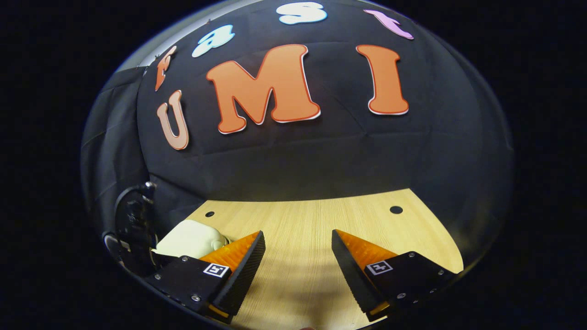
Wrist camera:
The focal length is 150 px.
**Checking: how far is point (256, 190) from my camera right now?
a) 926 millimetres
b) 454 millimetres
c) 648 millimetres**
c)

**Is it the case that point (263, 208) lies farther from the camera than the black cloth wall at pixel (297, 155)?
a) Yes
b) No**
a)

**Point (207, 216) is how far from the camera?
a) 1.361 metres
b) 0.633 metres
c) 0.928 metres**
b)

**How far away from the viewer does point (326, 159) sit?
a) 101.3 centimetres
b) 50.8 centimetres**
b)

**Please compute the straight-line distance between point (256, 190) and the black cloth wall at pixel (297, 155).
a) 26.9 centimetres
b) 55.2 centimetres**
a)

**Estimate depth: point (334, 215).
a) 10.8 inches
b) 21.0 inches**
b)

